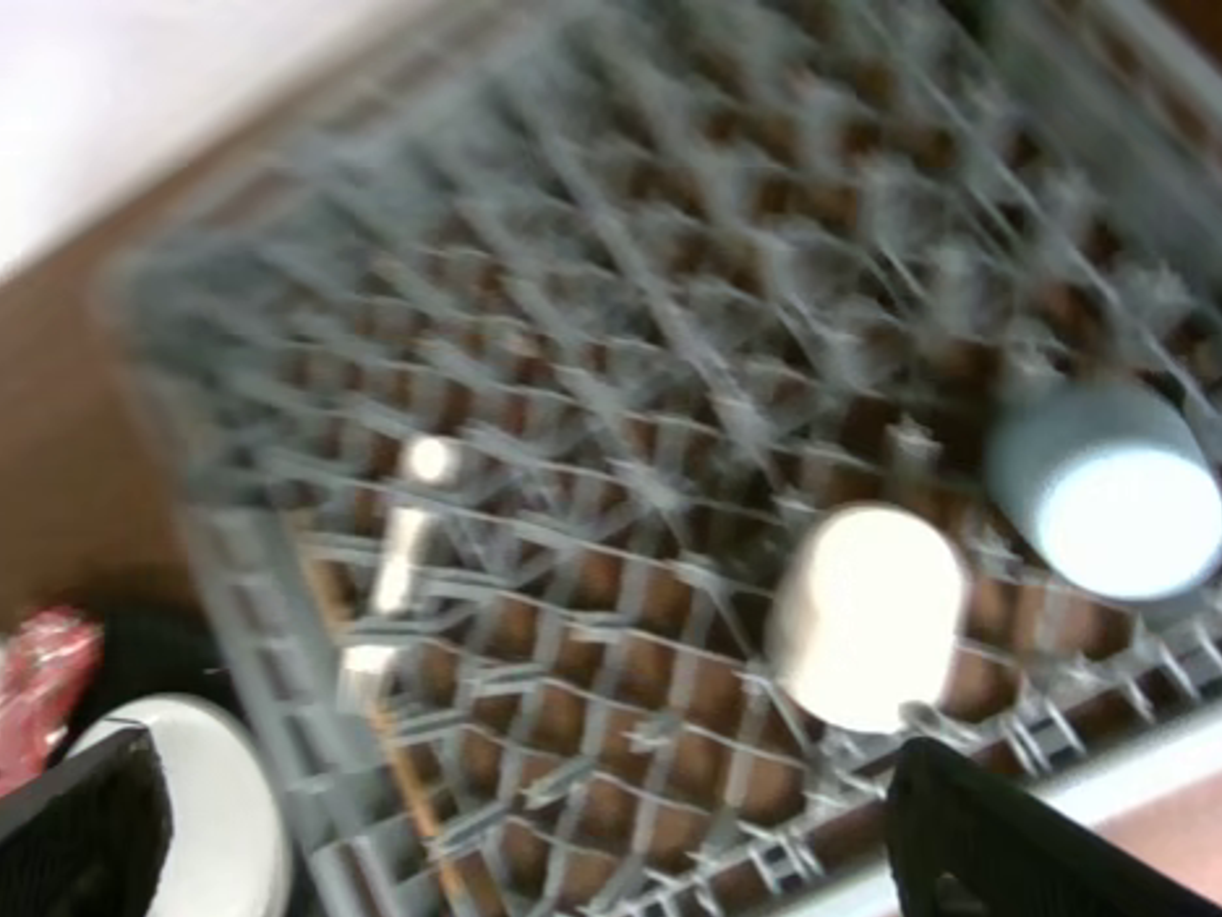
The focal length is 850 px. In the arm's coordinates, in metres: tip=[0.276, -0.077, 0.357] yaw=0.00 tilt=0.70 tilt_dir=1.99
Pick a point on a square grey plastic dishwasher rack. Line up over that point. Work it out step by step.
Square grey plastic dishwasher rack: pixel (682, 246)
Where the gripper would land: (750, 676)
Gap right in the image ≈ -0.025 m
Gap up in the image ≈ 0.233 m
Image right, in the arm's axes = (cos(yaw), sin(yaw)) = (cos(0.00), sin(0.00)) = (1.000, 0.000)
Image up, in the arm's axes = (-sin(yaw), cos(yaw)) = (0.000, 1.000)
Move = gap right * image right + gap up * image up = -0.025 * (1.000, 0.000) + 0.233 * (0.000, 1.000) = (-0.025, 0.233) m
New position = tip + move = (0.276, -0.077) + (-0.025, 0.233) = (0.251, 0.156) m
Length of the move = sqrt((-0.025)^2 + 0.233^2) = 0.234 m
Lined up already (within 0.02 m)? 0.234 >= 0.02, so no
